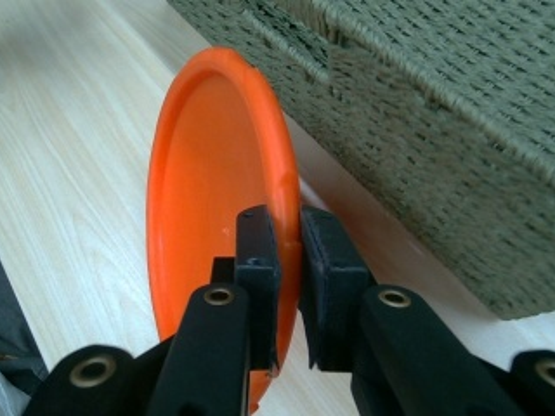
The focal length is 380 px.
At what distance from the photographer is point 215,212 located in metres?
0.202

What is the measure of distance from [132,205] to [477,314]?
24.3 centimetres

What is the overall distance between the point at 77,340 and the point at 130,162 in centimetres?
14.1

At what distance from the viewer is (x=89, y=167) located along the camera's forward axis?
304 millimetres

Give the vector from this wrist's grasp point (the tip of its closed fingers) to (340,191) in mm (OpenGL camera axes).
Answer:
(44, 18, -153)

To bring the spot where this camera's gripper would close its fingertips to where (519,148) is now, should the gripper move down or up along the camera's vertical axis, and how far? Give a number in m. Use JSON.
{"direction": "up", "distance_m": 0.027}

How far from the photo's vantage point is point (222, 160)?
193 millimetres

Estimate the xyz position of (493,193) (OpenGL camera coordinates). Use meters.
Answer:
(0.086, 0.006, -0.158)

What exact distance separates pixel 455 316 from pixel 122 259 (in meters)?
0.223

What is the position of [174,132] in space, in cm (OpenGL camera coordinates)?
(-6.3, 4.6, -22.4)

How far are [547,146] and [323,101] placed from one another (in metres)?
0.147

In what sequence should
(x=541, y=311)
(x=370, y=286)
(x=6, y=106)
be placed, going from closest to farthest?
(x=370, y=286) → (x=541, y=311) → (x=6, y=106)

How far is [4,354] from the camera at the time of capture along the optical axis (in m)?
0.354

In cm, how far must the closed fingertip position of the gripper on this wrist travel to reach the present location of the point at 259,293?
3.9

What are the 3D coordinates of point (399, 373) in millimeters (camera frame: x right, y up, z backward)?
(17, -24, -55)

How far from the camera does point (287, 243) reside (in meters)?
0.092

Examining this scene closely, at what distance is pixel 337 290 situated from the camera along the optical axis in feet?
0.244

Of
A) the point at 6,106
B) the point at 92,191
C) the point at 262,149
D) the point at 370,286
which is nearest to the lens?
the point at 370,286

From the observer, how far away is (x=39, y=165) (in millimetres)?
313

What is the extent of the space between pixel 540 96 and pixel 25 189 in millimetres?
398

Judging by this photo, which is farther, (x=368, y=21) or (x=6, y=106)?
(x=6, y=106)

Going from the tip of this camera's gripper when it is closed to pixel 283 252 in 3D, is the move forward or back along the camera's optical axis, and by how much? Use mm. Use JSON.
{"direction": "back", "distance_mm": 21}

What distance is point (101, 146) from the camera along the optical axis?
0.310m

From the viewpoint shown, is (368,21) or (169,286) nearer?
(169,286)

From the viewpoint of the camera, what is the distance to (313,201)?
0.266m

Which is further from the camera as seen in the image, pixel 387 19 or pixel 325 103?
pixel 387 19

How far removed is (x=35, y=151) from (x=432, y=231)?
32.5 centimetres
